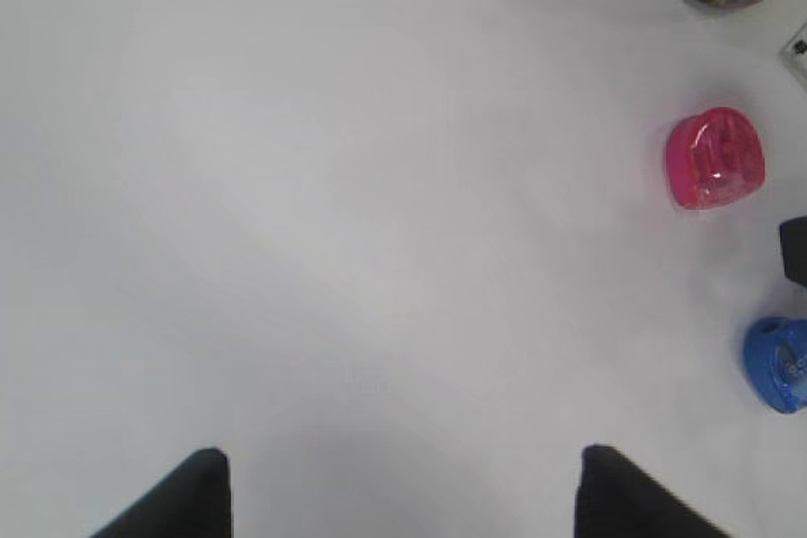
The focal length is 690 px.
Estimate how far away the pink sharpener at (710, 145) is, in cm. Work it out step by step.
Real span: about 3.9 cm
Endpoints: (702, 114), (725, 203)
Apparent span = sqrt((725 - 702)^2 + (203 - 114)^2) = 92 px
Depth = focal length * real span / apparent span = 690 * 3.9 / 92 = 29.2 cm
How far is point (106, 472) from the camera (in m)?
0.279
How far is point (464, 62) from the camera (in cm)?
29.2
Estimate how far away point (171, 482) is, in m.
0.103
